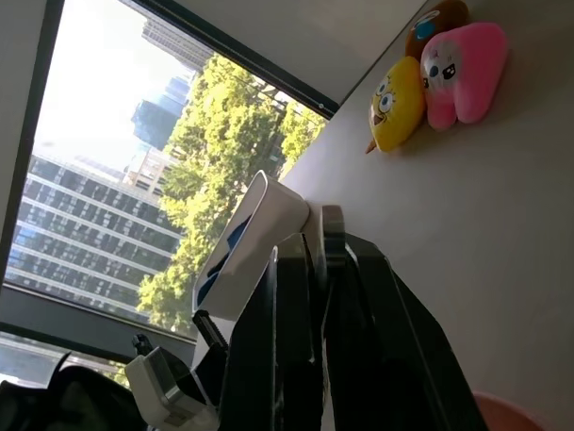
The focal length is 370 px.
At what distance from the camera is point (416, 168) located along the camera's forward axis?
414 mm

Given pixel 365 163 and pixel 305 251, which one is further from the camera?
pixel 365 163

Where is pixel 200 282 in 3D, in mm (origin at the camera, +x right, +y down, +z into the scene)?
(-166, 129, 714)

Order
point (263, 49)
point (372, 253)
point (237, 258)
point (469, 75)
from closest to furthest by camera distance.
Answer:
point (372, 253) → point (469, 75) → point (237, 258) → point (263, 49)

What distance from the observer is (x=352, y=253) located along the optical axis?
0.08 m

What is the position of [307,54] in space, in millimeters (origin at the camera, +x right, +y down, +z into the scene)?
(44, -337, 781)

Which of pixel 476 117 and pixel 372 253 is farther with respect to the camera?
pixel 476 117

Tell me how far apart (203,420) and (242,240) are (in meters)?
0.36

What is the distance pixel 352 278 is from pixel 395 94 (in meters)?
0.38

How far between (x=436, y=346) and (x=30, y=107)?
1072 millimetres

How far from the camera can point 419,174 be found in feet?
1.33

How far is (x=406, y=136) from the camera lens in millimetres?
439

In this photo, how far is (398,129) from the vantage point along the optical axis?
428 millimetres

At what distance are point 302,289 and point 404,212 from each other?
352 millimetres

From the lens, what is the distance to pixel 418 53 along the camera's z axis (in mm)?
416

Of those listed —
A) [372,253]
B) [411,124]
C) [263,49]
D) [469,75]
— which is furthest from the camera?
[263,49]

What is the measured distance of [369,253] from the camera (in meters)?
0.08

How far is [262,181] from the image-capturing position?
25.83 inches

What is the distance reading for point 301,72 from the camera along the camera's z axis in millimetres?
810

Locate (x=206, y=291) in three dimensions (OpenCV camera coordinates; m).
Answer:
(-0.134, 0.129, 0.624)

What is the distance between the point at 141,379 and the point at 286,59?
71.6cm

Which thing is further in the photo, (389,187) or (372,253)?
(389,187)

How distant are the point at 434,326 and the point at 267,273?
1.32 inches
